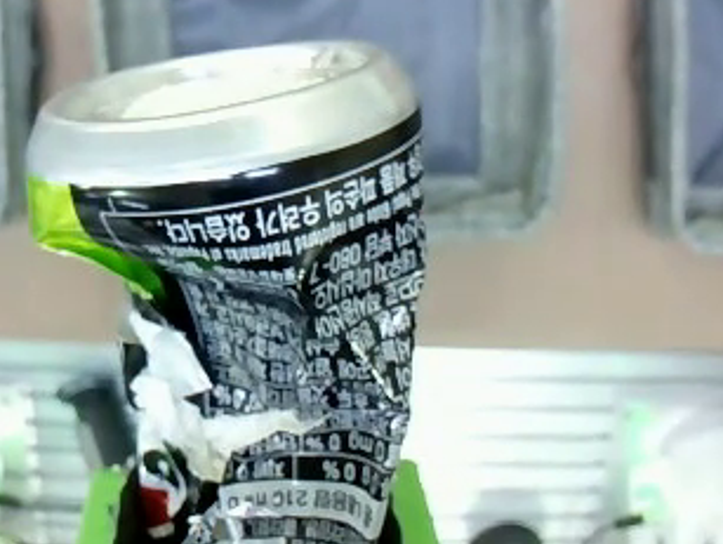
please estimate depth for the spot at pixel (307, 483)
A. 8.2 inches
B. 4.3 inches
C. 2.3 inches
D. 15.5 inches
B.
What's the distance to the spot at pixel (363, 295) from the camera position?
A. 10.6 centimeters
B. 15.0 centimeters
A.
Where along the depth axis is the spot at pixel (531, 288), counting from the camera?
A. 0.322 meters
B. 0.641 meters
B.
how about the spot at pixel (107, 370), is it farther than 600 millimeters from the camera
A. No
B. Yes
B.
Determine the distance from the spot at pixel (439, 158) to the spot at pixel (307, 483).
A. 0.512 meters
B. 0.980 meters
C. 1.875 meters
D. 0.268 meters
A.
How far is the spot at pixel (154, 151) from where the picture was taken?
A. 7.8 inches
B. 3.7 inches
B.
